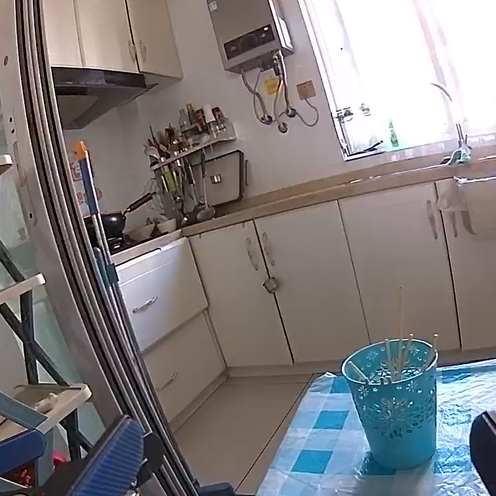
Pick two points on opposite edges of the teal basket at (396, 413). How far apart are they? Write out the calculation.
Actual size: about 10.8 cm
Opposite edges: (356, 408), (435, 402)
Size in pixels = sqrt((435 - 356)^2 + (408 - 402)^2) = 79 px
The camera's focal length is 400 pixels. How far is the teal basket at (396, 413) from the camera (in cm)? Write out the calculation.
Depth = focal length * actual size / size in pixels = 400 * 10.8 / 79 = 54.7 cm
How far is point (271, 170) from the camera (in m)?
2.050
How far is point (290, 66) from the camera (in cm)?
181.9
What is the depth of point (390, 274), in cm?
151.3
